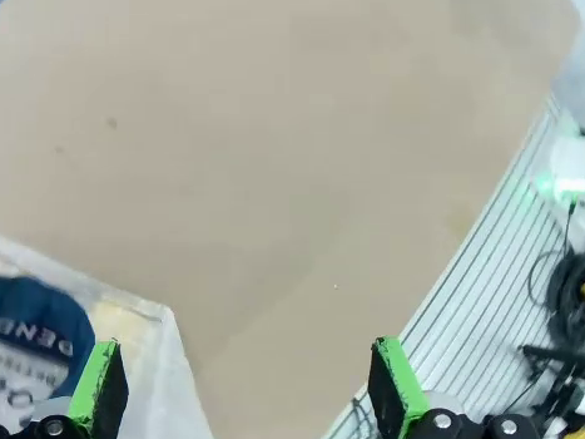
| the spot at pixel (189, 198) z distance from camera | 45 cm |
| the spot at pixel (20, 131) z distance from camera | 39 cm |
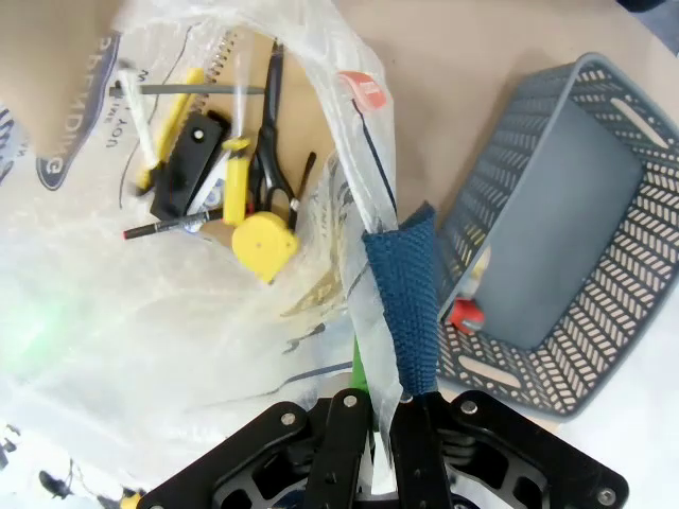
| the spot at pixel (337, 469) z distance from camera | 8 cm |
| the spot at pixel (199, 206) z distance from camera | 26 cm |
